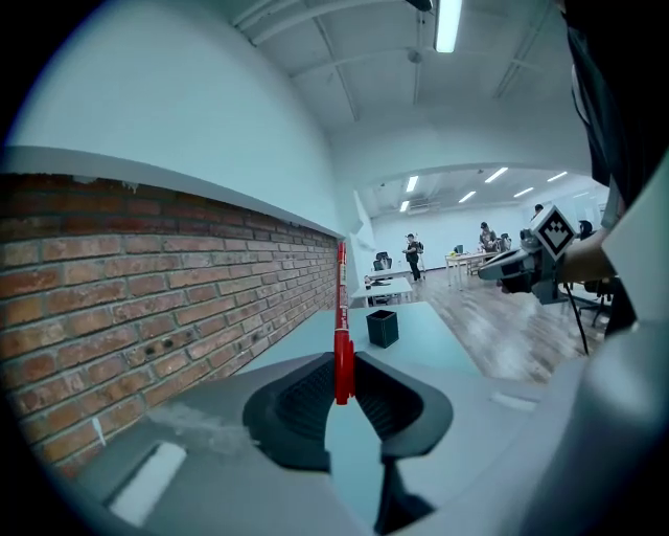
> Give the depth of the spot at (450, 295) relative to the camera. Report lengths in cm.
~291.8 cm
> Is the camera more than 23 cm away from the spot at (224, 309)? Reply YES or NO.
YES
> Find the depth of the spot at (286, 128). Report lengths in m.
~0.848 m
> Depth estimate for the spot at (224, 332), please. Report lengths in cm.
~48.5 cm
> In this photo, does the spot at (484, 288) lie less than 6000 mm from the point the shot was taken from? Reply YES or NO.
YES
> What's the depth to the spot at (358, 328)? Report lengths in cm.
~77.1 cm
